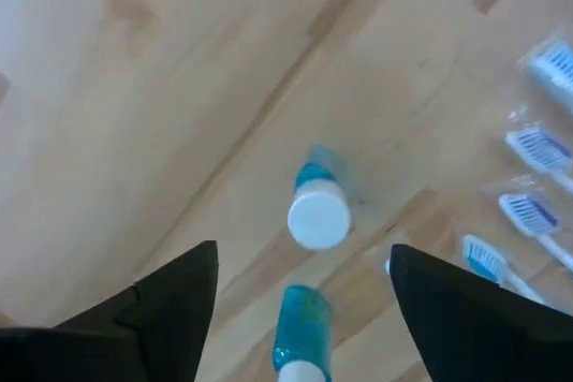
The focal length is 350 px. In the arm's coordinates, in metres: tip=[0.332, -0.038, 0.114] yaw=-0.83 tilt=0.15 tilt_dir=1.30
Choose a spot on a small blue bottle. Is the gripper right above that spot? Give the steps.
Small blue bottle: pixel (303, 336)
Where the gripper would land: (305, 188)
Offset right in the image ≈ 0.000 m
Offset up in the image ≈ -0.074 m
Image right, in the arm's axes = (cos(yaw), sin(yaw)) = (cos(-0.83), sin(-0.83)) = (0.675, -0.738)
Image up, in the arm's axes = (-sin(yaw), cos(yaw)) = (0.738, 0.675)
Move = offset right × image right + offset up × image up = 0.000 × (0.675, -0.738) + (-0.074) × (0.738, 0.675) = (-0.055, -0.050) m
Target = tip + move = (0.332, -0.038) + (-0.055, -0.050) = (0.277, -0.088) m
Length of the move = √((-0.055)² + (-0.050)²) = 0.074 m
Lined up (within 0.02 m)? 0.074 ≥ 0.02, so no
